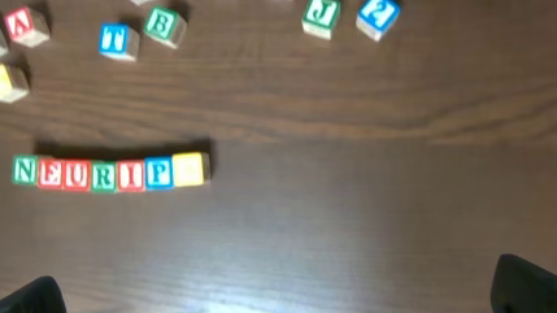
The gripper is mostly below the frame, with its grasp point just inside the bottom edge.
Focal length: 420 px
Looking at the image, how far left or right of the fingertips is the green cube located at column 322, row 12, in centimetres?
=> Right: 5.3 centimetres.
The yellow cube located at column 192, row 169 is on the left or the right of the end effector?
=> Left.
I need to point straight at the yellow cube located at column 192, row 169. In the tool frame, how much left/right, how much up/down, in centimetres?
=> Left: 7.4 centimetres, down: 12.5 centimetres.
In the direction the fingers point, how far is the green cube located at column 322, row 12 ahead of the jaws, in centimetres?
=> 35.2 centimetres.
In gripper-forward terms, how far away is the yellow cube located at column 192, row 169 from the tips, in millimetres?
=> 301 millimetres.
